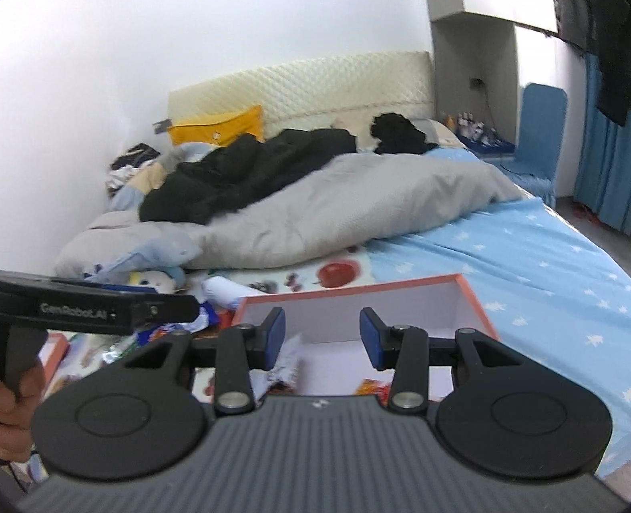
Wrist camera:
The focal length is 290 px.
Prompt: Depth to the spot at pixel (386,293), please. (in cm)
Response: roughly 43.1 centimeters

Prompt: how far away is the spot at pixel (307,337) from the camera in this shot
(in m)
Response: roughly 0.486 meters

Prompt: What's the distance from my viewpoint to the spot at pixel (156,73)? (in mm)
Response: roughly 1610 millimeters

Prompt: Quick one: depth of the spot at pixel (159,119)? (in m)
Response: roughly 1.806 meters

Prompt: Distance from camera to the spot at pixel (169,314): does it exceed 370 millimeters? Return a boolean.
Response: false

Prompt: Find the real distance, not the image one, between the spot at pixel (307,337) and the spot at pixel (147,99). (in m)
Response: roughly 2.155 meters

